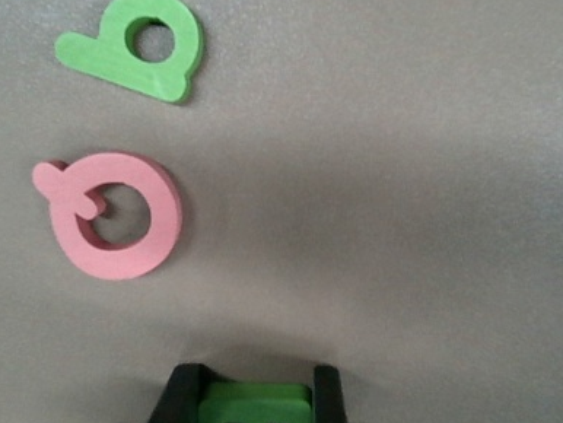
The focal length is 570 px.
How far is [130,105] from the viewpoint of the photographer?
143 millimetres

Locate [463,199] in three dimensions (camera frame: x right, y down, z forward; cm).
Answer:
(4.7, -0.3, 14.6)

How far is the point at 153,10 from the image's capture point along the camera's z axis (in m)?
0.13

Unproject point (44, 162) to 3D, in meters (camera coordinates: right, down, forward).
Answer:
(-0.061, -0.013, 0.147)

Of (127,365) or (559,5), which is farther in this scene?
(127,365)

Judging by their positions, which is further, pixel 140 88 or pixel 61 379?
pixel 61 379

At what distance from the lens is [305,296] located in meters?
0.15

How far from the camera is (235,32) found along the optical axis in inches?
5.48

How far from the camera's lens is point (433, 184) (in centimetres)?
14.5

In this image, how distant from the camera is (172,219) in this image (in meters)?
0.14

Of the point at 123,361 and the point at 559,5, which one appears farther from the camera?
the point at 123,361

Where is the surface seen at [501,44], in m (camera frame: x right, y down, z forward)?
(0.054, -0.041, 0.138)

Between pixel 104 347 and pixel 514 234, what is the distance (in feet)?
0.38

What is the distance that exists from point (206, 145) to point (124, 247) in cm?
3.4

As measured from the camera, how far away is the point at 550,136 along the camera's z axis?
14.2cm

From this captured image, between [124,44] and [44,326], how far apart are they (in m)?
0.08

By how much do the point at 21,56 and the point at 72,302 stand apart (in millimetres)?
65

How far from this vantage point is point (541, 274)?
14.9 cm

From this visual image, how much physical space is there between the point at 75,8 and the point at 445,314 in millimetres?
124

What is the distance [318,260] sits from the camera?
150mm

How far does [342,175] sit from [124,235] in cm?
5.9
